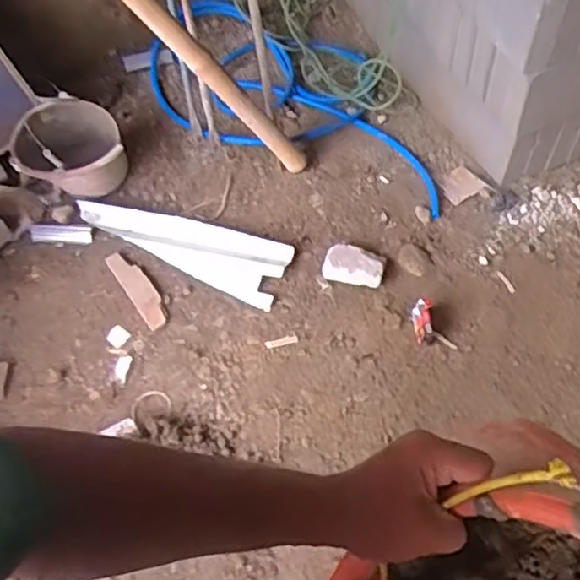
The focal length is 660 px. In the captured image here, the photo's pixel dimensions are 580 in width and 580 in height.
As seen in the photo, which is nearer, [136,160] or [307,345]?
[307,345]

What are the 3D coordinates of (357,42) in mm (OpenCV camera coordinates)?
(228, -832, 2194)

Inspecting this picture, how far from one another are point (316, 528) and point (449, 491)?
0.307 feet

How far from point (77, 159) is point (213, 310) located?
0.644m

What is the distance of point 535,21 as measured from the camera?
4.405ft

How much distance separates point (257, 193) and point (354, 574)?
139.8 centimetres

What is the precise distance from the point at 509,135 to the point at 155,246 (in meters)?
0.954

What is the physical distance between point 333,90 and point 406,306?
746mm

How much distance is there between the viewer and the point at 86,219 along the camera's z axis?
184.8cm

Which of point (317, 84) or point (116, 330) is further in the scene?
point (317, 84)

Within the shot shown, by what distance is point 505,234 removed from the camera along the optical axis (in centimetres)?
169.4

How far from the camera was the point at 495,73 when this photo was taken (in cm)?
157.4

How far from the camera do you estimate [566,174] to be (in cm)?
177.4

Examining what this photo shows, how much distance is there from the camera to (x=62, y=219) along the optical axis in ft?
6.079

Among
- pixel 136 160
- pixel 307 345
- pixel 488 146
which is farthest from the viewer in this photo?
pixel 136 160

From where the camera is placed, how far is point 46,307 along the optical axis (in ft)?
5.675

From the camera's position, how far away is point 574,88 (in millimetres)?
1531

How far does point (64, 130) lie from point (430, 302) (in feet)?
3.502

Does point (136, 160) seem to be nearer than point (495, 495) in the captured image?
No

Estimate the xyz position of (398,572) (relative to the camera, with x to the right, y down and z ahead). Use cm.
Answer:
(10.0, 25.6, 60.5)

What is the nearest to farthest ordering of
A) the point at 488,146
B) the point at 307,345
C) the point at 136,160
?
the point at 307,345
the point at 488,146
the point at 136,160

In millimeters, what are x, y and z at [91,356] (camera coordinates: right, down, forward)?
(-471, 158, 1652)

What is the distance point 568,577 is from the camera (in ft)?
1.969
